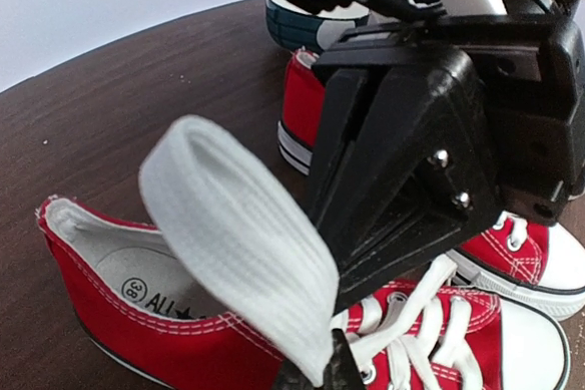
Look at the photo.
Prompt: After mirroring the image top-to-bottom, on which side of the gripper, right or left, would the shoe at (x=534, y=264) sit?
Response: Right

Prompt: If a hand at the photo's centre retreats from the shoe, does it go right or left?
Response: Left

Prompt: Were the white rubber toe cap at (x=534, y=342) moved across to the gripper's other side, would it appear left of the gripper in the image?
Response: Yes

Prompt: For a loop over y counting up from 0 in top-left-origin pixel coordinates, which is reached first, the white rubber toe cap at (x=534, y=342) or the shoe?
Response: The shoe

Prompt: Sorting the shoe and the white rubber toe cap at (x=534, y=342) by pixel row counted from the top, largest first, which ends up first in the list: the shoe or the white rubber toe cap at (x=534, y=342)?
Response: The white rubber toe cap

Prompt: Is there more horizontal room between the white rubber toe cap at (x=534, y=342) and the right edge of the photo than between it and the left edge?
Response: No

